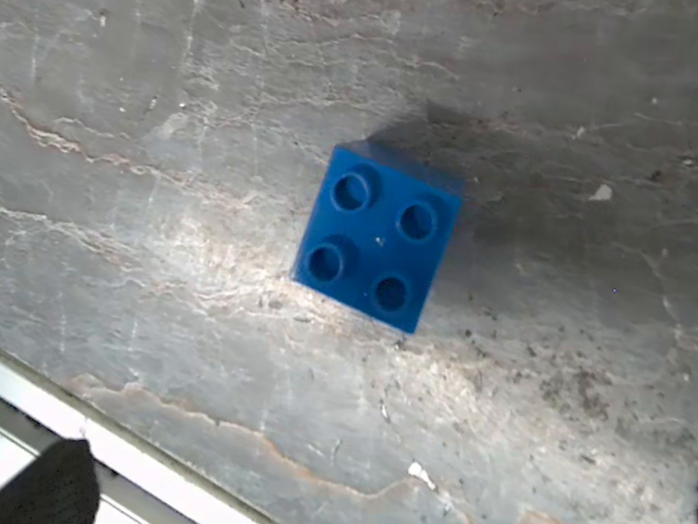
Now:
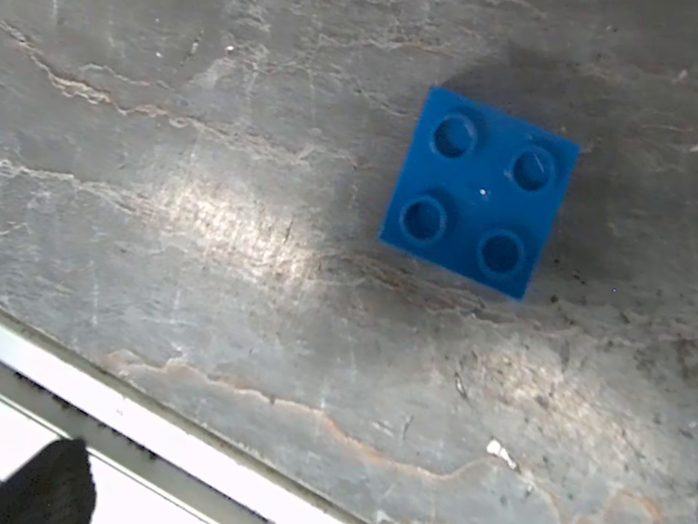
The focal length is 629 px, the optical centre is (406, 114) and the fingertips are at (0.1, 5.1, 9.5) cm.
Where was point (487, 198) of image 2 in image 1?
[381, 245]
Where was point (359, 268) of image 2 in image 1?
[294, 303]
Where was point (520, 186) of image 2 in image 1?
[408, 235]
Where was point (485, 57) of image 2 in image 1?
[406, 114]
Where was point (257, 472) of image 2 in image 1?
[204, 489]
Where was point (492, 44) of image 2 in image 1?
[412, 102]
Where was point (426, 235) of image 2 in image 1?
[327, 277]
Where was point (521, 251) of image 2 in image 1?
[408, 292]
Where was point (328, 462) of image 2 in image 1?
[266, 481]
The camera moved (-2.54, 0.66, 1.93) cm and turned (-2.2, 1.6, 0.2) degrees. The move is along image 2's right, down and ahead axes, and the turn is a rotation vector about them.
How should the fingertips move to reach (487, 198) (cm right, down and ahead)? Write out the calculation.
In image 1: (381, 245)
Lens distortion: small
With the camera's turn undone = (381, 245) rotated by (2.2, -1.6, -0.2) degrees = (364, 220)
Disparity in x = 364 - 487 = -123 px
Pixels from centre = 364 - 406 = -42 px
Depth = (focal length · move right - pixels from centre · move ahead) / disparity = (629 · (-2.54) - (-42) · 1.93) / (-123) = (-1597.66 - (-81.06)) / (-123) = -1516.6 / (-123) = 12.3 cm
Right of the camera ≈ 1.6 cm
Down from the camera ≈ 1.5 cm
Offset = (right, down, depth) - fingertips = (1.6, 1.5, 12.3) - (0.1, 5.1, 9.5) = (1.5, -3.6, 2.8) cm
Would the fingertips close on that exact spot? no
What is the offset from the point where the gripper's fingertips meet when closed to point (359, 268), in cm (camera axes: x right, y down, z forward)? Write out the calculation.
In image 1: (294, 303)
Lens distortion: small
With the camera's turn undone = (294, 303) rotated by (2.2, -1.6, -0.2) degrees = (278, 278)
Disparity in x = 278 - 359 = -81 px
Pixels from centre = 278 - 406 = -128 px
Depth = (focal length · move right - pixels from centre · move ahead) / disparity = (629 · (-2.54) - (-128) · 1.93) / (-81) = (-1597.66 - (-247.04)) / (-81) = -1350.62 / (-81) = 16.7 cm
Right of the camera ≈ -1.3 cm
Down from the camera ≈ 3.8 cm
Offset = (right, down, depth) - fingertips = (-1.3, 3.8, 16.7) - (0.1, 5.1, 9.5) = (-1.4, -1.3, 7.2) cm
Would the fingertips close on that exact spot? no
